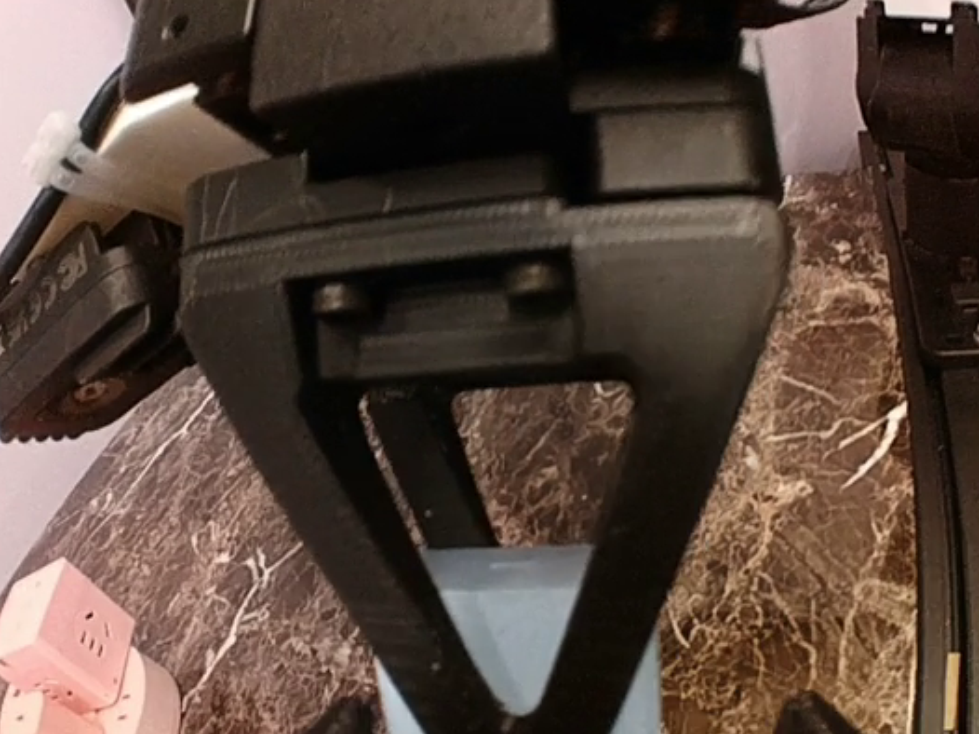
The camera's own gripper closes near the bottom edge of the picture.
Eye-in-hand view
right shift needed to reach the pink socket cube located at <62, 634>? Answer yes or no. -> No.
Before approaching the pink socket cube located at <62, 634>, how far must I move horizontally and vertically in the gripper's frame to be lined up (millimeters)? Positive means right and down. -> (-254, 115)
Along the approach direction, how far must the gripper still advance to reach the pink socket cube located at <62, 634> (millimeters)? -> 98
